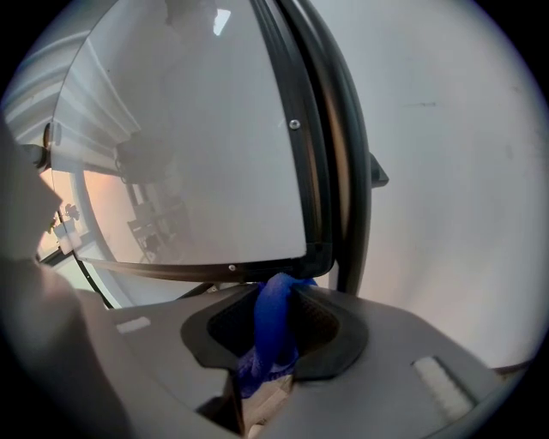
Given 160mm, is point column 172, row 169 nearer the camera than that? Answer: Yes.
Point column 192, row 150 nearer to the lens than point column 332, row 268? Answer: Yes.
is point column 220, row 231 further away than 200mm from cam Answer: No.
Is point column 181, row 276 in excess of 200mm from the lens? Answer: No.
Please tell me the depth of point column 228, row 177 as seen from the camera. In mm, please. No need to be exact. Answer: 77
In the actual world, point column 192, row 150 is how far from point column 327, row 116, in mm? No need to be exact. Answer: 84
